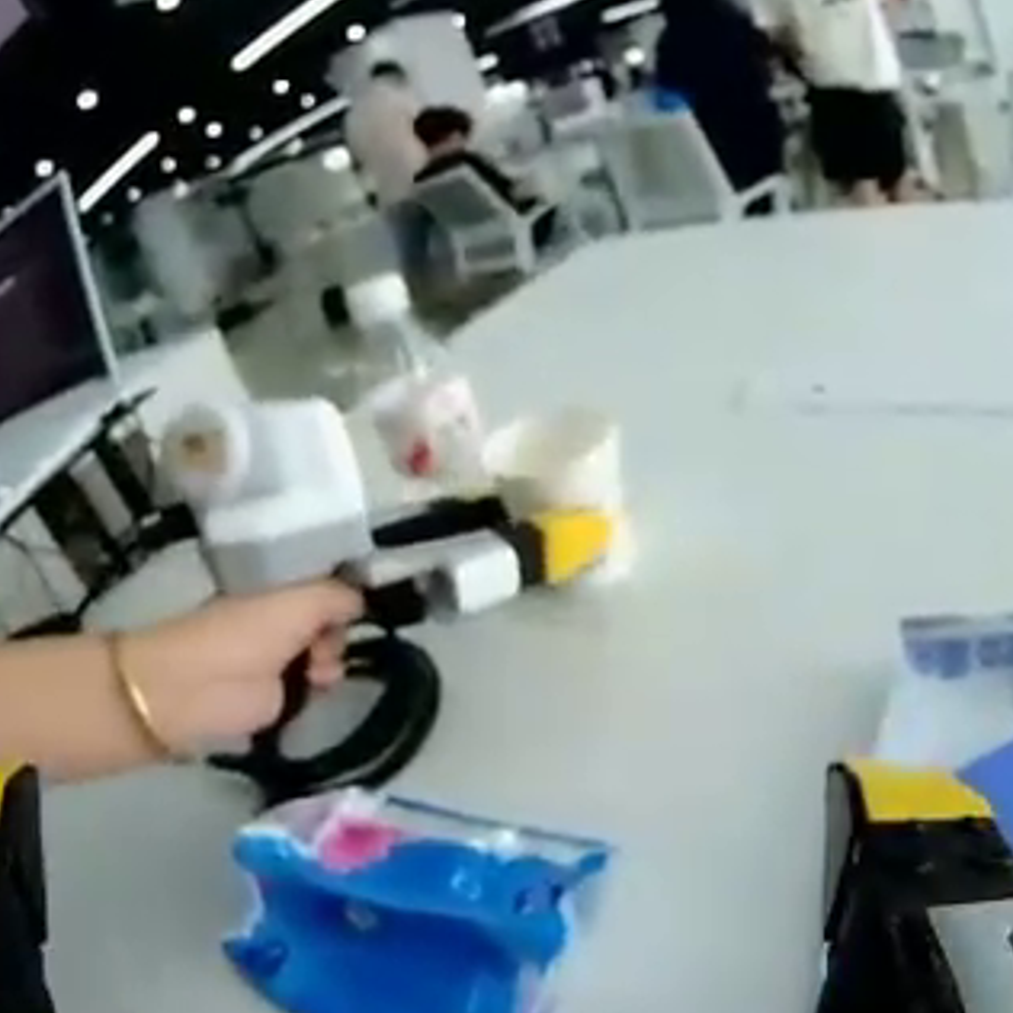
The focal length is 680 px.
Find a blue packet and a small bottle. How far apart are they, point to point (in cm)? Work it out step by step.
Blue packet: pixel (408, 924), depth ≈ 18.5 cm
Small bottle: pixel (418, 395), depth ≈ 37.1 cm
Difference in the image plane ≈ 18.9 cm
Depth difference = 37.1 − 18.5 = 18.6 cm
Straight-line distance = √(difference in the image plane² + depth difference²) = √(18.9² + 18.6²) = 26.5 cm
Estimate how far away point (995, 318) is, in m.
0.40
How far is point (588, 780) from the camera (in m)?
0.24
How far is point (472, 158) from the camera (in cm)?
261.3
